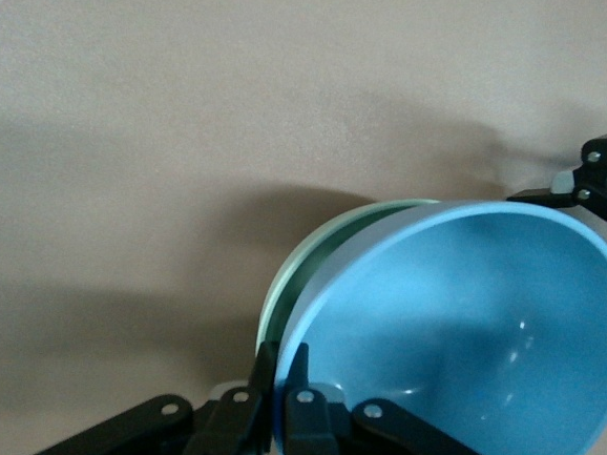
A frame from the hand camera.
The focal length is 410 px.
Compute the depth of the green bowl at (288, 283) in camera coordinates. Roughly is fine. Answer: Approx. 0.18 meters.
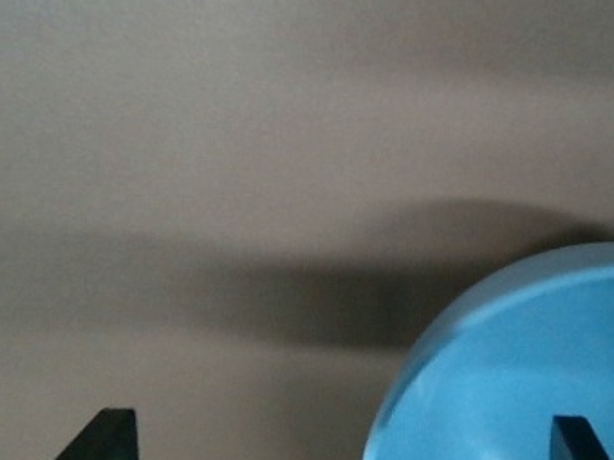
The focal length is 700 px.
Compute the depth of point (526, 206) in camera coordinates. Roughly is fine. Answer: Approx. 0.20 meters.
